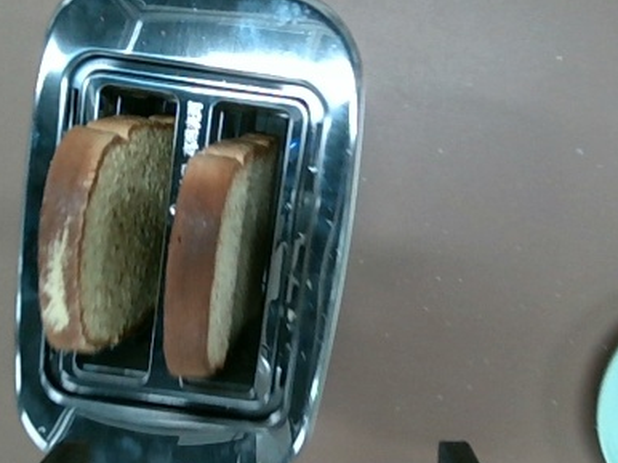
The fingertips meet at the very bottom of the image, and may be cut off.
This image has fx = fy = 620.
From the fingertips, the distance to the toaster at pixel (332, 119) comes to 16.3 centimeters.
